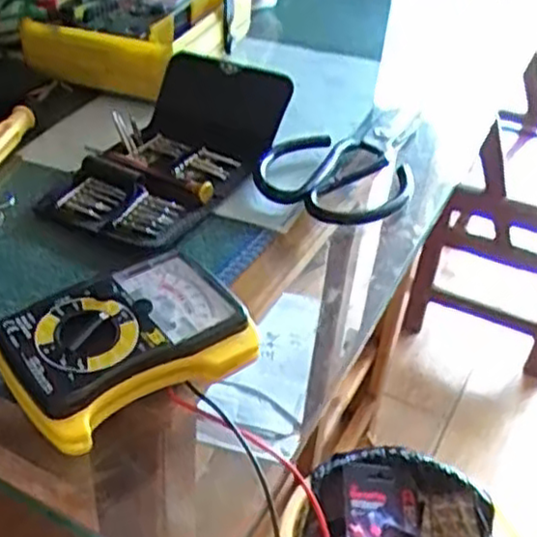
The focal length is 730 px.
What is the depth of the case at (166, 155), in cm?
50.5
